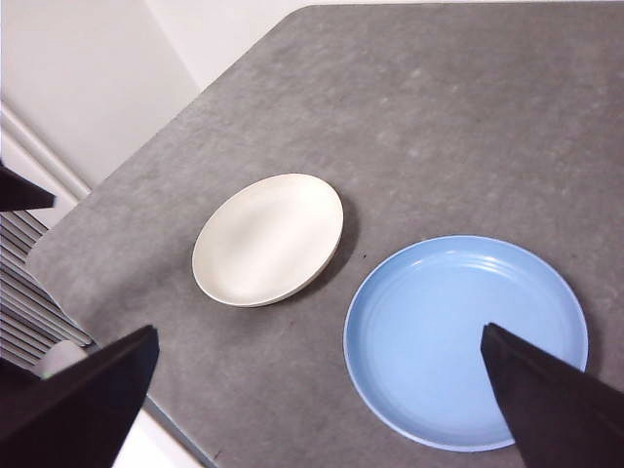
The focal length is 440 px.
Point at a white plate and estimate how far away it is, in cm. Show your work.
Pixel: (268, 240)
Endpoints: (212, 297), (327, 183)
Apparent span = √((327 - 212)² + (297 - 183)²) = 162 px
True span ≈ 19.5 cm
Distance from the camera = focal length × true span / apparent span = 440 × 19.5 / 162 = 53.0 cm
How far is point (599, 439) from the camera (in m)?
0.08
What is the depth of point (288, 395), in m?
0.42
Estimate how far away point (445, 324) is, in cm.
40.6
